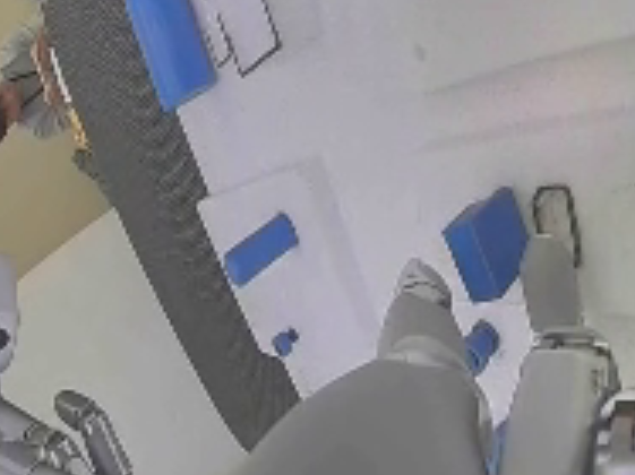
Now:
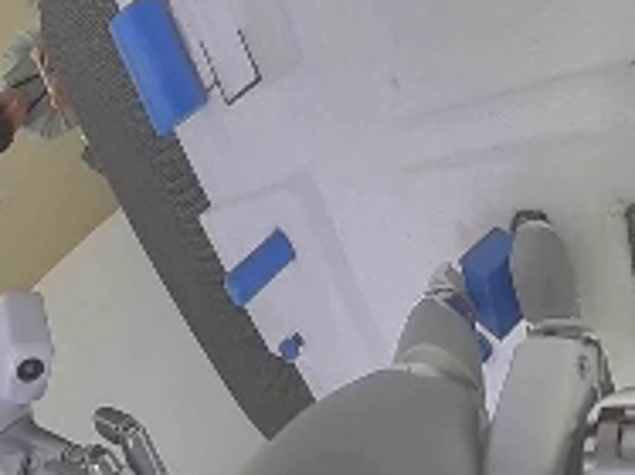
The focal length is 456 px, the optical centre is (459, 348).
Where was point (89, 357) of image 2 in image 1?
[70, 358]
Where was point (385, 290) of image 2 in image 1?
[390, 277]
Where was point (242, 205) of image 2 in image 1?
[244, 189]
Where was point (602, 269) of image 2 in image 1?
[624, 245]
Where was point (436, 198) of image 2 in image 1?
[454, 174]
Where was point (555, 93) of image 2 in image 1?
[585, 63]
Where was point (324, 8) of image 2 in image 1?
out of view
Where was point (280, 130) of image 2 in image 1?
[291, 108]
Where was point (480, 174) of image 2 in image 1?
[503, 147]
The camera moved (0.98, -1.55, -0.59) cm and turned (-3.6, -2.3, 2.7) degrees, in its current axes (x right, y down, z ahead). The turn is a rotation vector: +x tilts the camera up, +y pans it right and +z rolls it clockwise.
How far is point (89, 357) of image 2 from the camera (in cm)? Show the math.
In image 1: (70, 358)
Lens distortion: too large to triangulate
Depth ≈ 107.3 cm
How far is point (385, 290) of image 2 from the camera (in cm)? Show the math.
In image 1: (390, 277)
Lens distortion: too large to triangulate
Depth ≈ 21.0 cm
